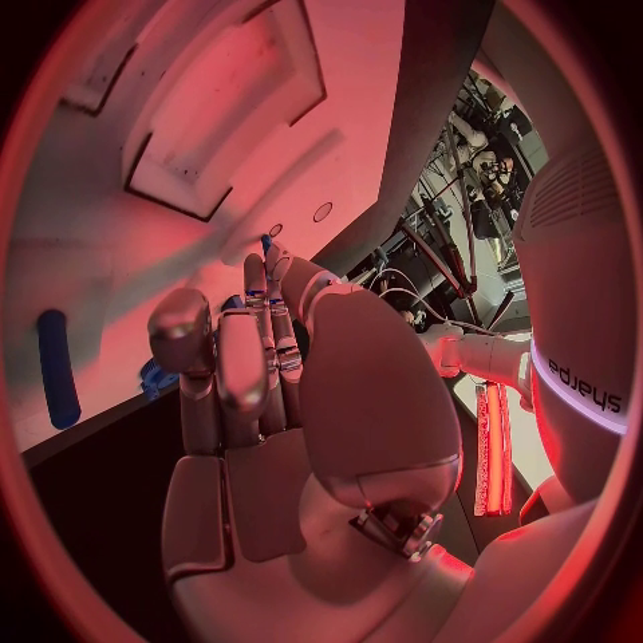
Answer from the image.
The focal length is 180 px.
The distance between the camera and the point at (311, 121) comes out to 7.4 cm.
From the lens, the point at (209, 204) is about 6.1 cm away.
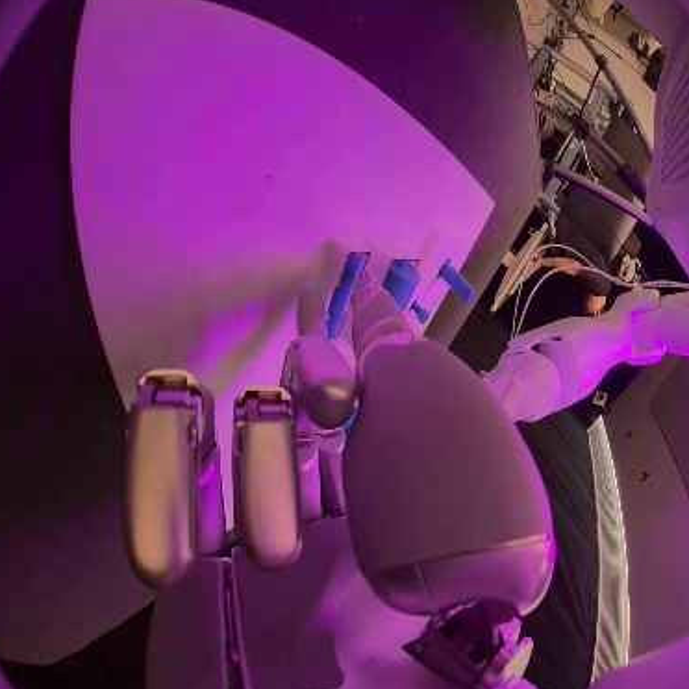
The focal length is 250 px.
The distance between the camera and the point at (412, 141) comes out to 12.4 cm.
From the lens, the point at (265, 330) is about 13.2 cm away.
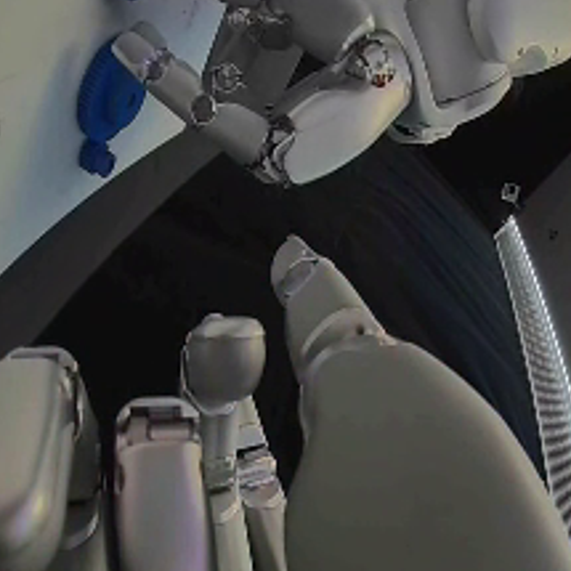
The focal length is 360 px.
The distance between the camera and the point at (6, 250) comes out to 19.1 cm.
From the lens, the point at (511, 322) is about 231.2 cm away.
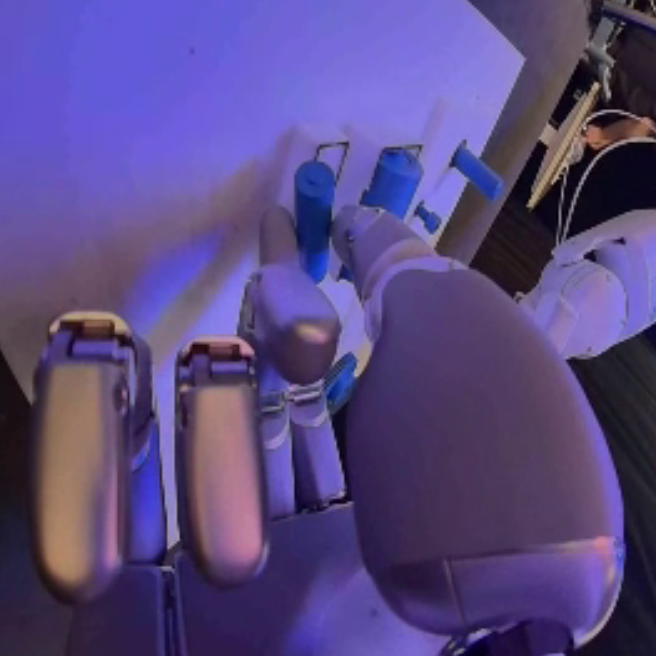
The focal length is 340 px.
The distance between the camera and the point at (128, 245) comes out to 9.2 cm.
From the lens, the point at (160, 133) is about 8.0 cm away.
